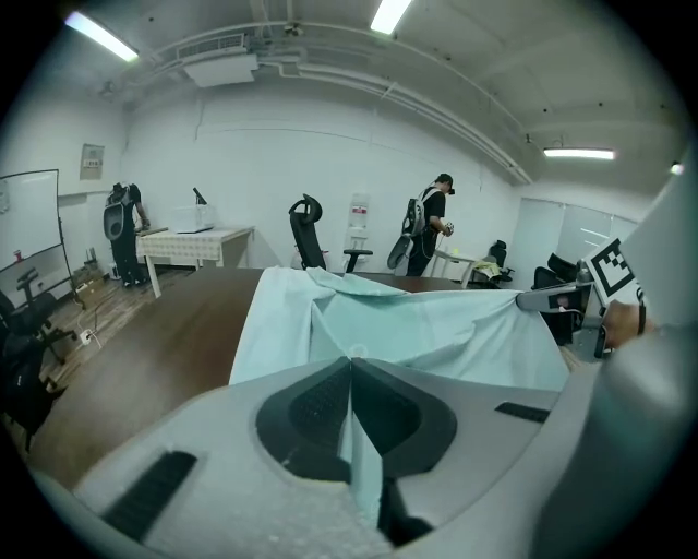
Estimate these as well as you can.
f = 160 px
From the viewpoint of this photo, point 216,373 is 20.8 centimetres away.
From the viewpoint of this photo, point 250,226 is 195.3 centimetres away.
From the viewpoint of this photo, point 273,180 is 189.6 centimetres away.
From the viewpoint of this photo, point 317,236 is 229.2 centimetres away.
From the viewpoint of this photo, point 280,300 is 42.3 centimetres away.
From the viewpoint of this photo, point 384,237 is 250.4 centimetres away.
